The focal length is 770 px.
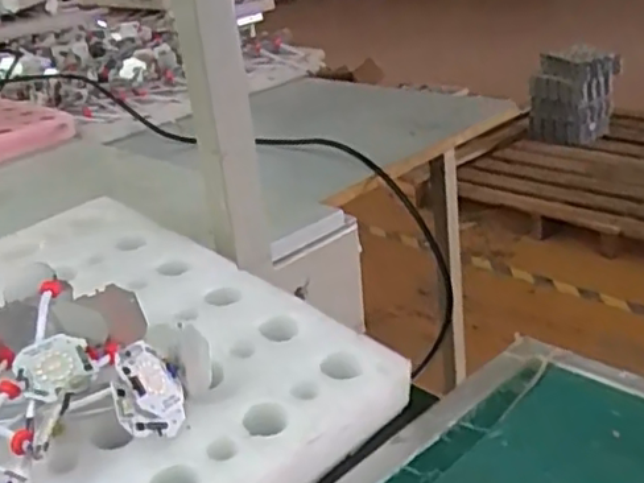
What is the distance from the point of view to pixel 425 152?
103.5 centimetres

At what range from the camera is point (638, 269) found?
2198 mm

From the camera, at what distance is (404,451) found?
1.583 feet

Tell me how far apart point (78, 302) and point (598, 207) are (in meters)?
2.13

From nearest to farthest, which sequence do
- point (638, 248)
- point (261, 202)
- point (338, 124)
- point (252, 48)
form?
point (261, 202) < point (338, 124) < point (252, 48) < point (638, 248)

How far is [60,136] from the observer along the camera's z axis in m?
1.12

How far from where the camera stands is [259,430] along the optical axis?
459mm

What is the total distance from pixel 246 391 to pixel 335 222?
1.057 feet

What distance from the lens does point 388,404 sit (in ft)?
1.64

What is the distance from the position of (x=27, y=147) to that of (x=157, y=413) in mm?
762

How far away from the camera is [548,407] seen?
0.51m

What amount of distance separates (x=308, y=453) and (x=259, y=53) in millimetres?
1130

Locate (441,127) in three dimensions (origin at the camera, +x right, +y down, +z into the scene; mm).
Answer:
(167, -160, 1088)

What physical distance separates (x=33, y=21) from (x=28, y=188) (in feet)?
3.64

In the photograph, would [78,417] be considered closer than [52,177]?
Yes

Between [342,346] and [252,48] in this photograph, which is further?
[252,48]

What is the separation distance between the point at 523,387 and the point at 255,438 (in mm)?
194

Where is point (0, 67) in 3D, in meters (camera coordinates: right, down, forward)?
(-0.634, -0.343, 1.496)

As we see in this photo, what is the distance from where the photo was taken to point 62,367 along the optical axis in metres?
0.48

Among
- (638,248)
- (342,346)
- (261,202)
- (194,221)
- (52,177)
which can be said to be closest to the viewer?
(342,346)

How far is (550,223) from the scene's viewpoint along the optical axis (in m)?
2.43

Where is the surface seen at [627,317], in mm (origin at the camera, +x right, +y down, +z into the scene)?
(778, 194, 2004)
